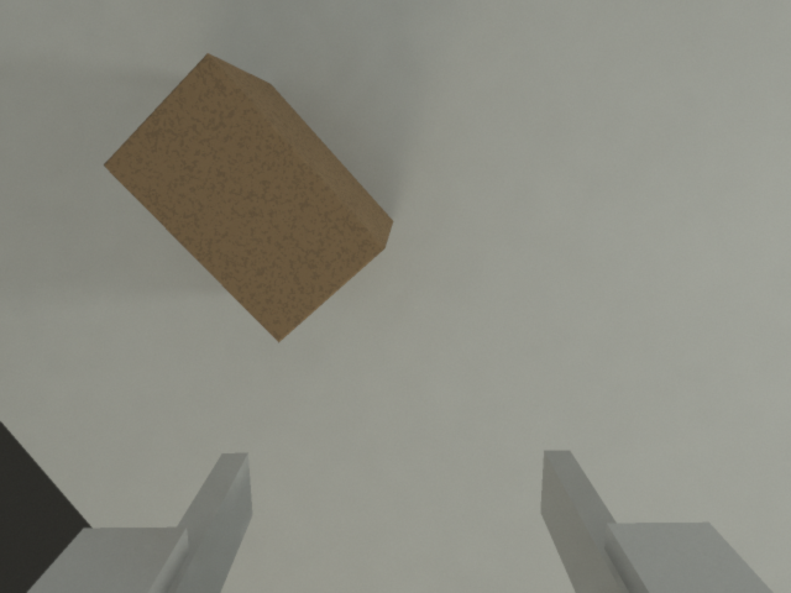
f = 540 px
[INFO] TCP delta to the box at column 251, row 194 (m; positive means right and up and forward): (-0.051, +0.056, +0.095)
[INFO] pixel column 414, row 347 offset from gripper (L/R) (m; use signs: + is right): +0.011
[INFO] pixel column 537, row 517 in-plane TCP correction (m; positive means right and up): (+0.084, -0.134)
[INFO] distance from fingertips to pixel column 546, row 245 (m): 0.195
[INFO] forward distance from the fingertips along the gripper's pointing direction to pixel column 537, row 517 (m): 0.182
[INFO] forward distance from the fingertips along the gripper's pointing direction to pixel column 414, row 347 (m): 0.181
